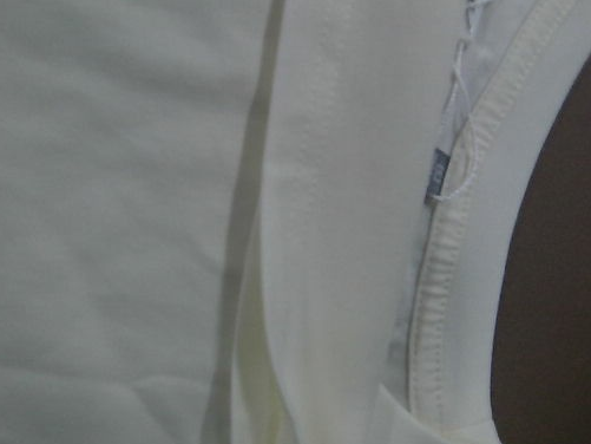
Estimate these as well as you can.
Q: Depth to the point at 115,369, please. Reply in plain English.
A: The point at 115,369 lies at roughly 6.2 inches from the camera.
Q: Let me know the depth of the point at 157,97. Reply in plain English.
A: The z-distance from the camera to the point at 157,97 is 6.1 inches.
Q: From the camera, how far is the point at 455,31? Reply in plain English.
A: The image puts the point at 455,31 at a depth of 6.5 inches.
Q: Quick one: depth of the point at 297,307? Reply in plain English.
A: From where the picture was taken, the point at 297,307 is about 6.4 inches away.
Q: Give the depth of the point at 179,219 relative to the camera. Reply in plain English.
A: Along the camera's viewing axis, the point at 179,219 is 6.2 inches out.
